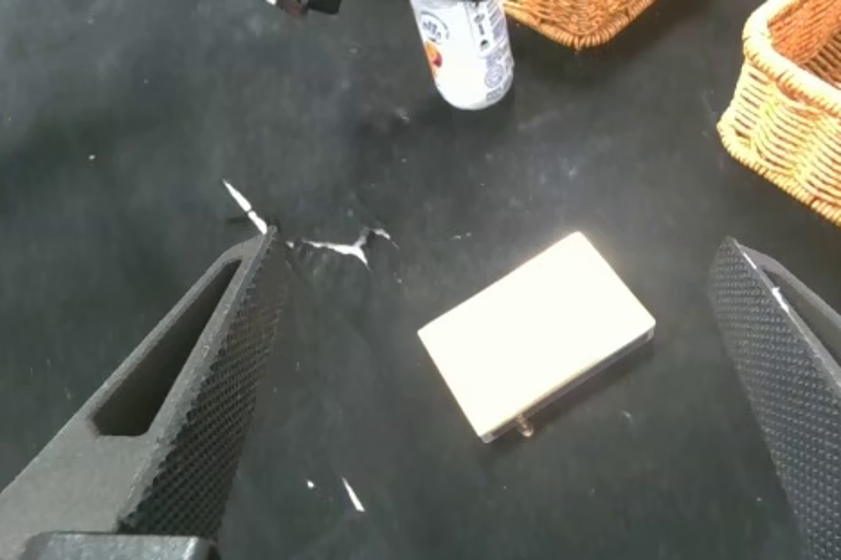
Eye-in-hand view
- What is the depth value of the box?
- The camera is 0.277 metres from the box.
- will need to grip the box, how wide is it
- It measures about 0.064 metres.
- How long is the box, as best you can tell?
- It's about 0.096 metres long.
